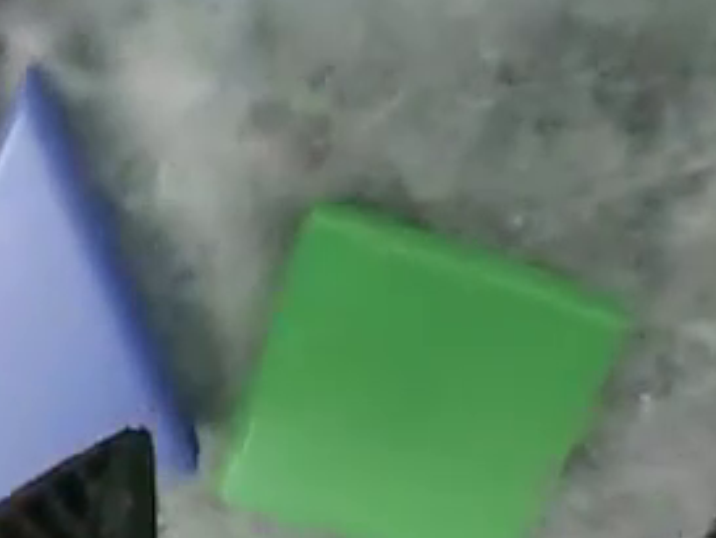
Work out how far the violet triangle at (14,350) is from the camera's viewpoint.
12.7 centimeters.
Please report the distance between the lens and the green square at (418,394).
13.1 centimeters.
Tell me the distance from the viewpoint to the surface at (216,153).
13.1 centimeters.
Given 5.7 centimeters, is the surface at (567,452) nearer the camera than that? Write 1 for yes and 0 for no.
0
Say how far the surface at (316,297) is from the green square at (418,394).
1.6 centimeters.
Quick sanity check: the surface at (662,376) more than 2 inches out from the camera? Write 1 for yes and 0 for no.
1
